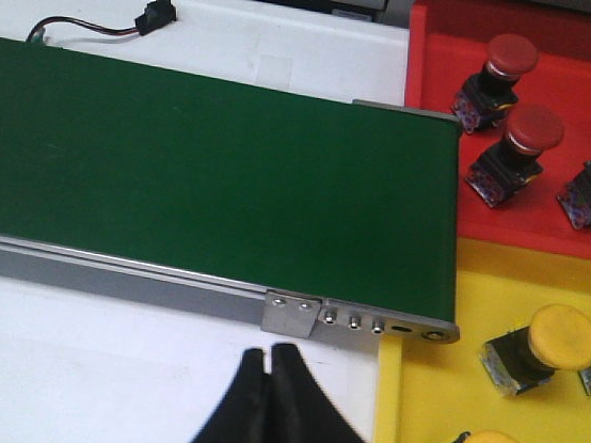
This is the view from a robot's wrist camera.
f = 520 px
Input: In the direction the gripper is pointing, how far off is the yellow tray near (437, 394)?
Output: ~189 mm.
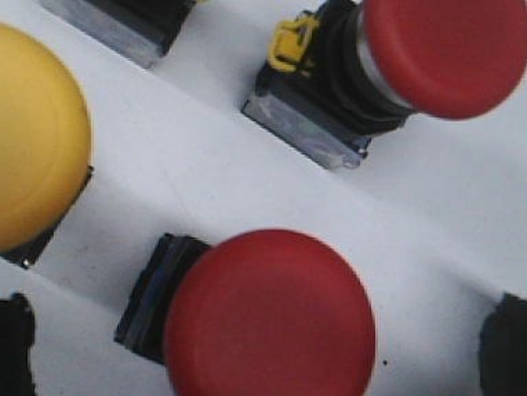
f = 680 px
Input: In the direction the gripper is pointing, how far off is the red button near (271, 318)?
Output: ~8 mm.
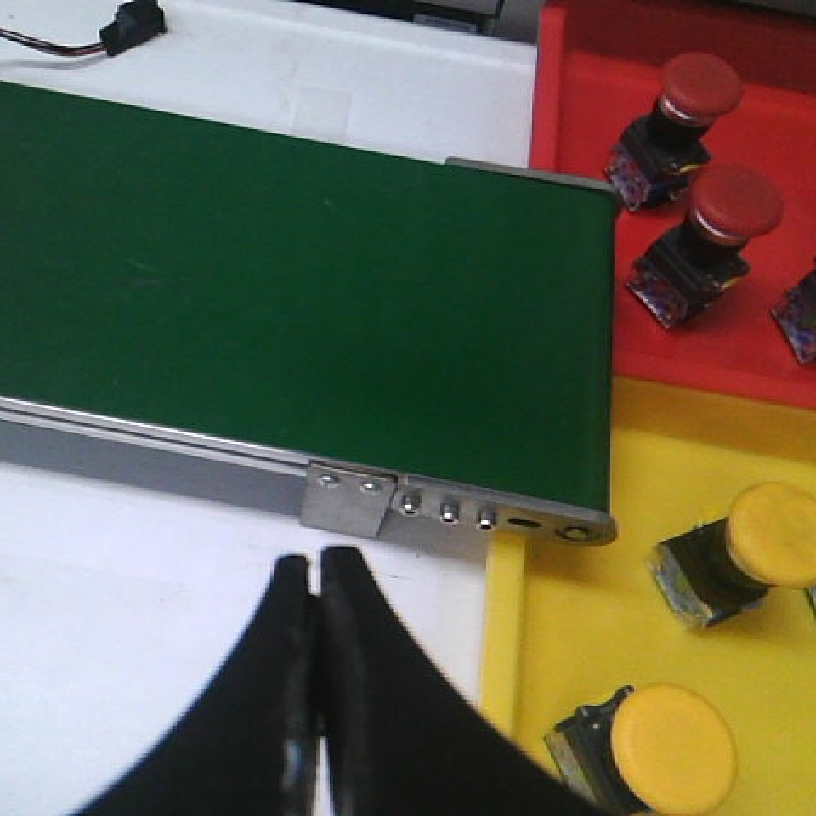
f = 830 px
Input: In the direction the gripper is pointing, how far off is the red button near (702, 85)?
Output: ~312 mm.
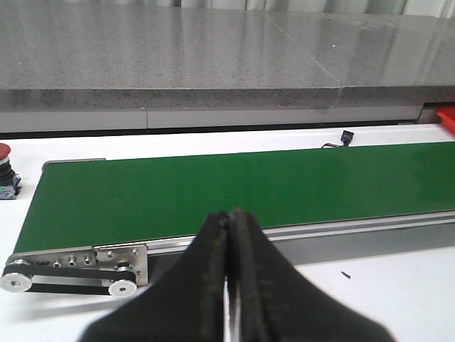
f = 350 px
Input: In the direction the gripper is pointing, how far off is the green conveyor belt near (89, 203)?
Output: ~271 mm.
